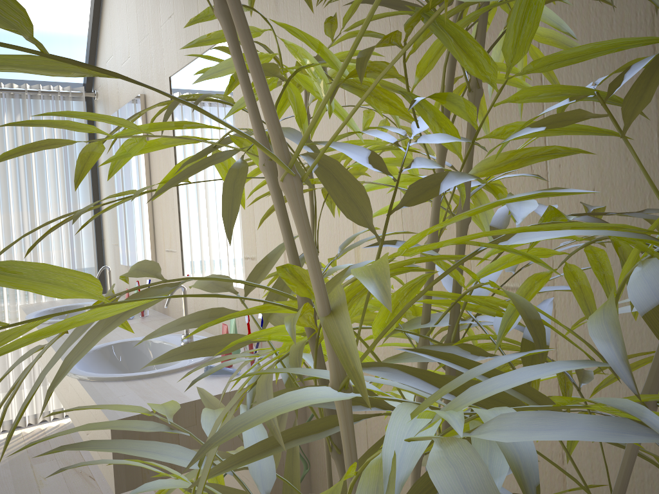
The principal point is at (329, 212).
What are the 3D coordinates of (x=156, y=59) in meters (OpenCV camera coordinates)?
(-0.79, -0.70, 2.59)

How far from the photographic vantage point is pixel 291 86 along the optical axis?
0.47 m

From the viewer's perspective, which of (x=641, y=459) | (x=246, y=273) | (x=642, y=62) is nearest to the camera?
(x=642, y=62)

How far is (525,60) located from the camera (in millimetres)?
624

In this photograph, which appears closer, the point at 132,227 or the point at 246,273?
the point at 246,273

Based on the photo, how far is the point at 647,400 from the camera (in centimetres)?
21

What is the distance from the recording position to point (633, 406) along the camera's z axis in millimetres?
175

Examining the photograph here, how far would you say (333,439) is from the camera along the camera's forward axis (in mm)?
394

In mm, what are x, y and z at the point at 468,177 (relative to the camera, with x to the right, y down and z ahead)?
(85, -22, 351)

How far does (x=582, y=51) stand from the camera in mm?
296

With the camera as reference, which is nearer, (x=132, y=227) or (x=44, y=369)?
(x=44, y=369)

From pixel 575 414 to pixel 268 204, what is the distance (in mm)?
1590

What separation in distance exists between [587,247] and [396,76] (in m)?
0.17

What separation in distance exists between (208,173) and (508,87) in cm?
141

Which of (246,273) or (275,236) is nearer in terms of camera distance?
(275,236)

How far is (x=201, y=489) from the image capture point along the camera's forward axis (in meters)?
0.32

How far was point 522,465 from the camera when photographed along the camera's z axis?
195 millimetres

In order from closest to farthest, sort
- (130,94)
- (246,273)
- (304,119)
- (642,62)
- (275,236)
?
(642,62), (304,119), (275,236), (246,273), (130,94)

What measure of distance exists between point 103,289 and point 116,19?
5.70ft

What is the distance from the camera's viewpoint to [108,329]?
347mm

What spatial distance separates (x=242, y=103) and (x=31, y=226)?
11.5 ft

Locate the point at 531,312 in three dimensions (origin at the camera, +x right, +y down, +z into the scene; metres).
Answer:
(0.13, 0.06, 0.36)

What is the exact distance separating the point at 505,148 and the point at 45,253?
10.8ft
